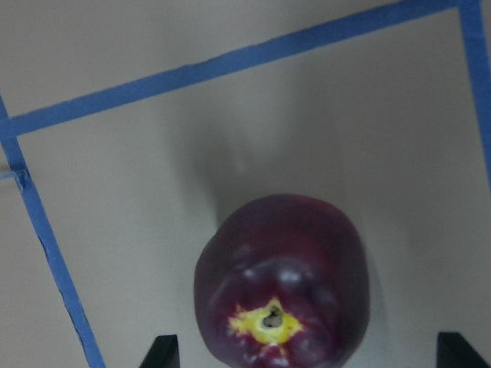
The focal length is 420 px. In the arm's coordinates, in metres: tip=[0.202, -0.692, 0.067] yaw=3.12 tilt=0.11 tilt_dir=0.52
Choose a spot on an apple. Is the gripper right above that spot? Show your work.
Apple: pixel (285, 295)
Going straight down, the gripper lands at: (305, 341)
Error right in the image ≈ -0.007 m
Error up in the image ≈ 0.018 m
Image right, in the arm's axes = (cos(yaw), sin(yaw)) = (cos(3.12), sin(3.12)) = (-1.000, 0.022)
Image up, in the arm's axes = (-sin(yaw), cos(yaw)) = (-0.022, -1.000)
Move = error right * image right + error up * image up = -0.007 * (-1.000, 0.022) + 0.018 * (-0.022, -1.000) = (0.007, -0.018) m
Goal = tip + move = (0.202, -0.692) + (0.007, -0.018) = (0.209, -0.710) m
Distance to move = sqrt(0.007^2 + (-0.018)^2) = 0.019 m
Lined up (within 0.02 m)? 0.019 < 0.02, so yes
